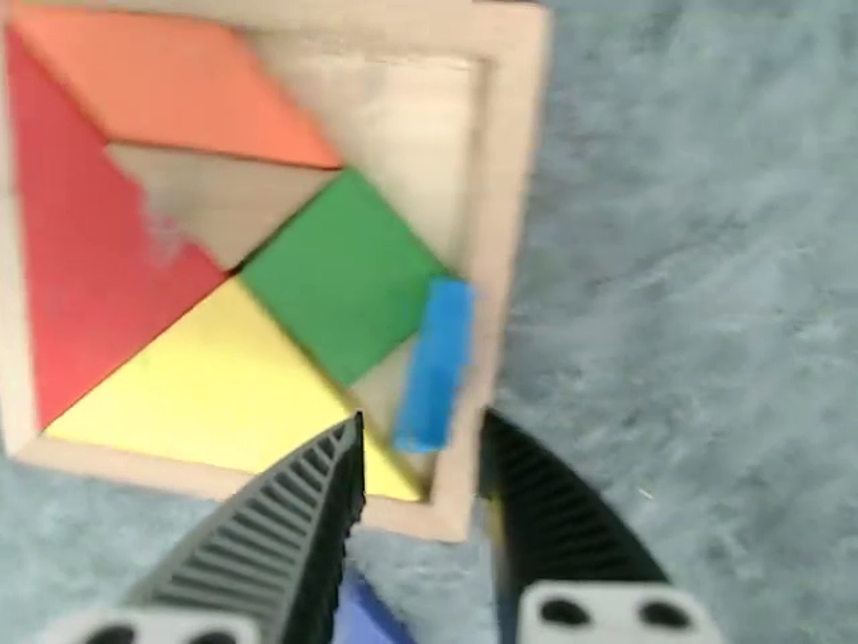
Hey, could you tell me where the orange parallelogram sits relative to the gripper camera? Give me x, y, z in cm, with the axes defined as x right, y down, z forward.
(-5.4, -5.1, 12.7)
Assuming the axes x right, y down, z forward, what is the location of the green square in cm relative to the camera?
(-1.7, -1.1, 13.8)
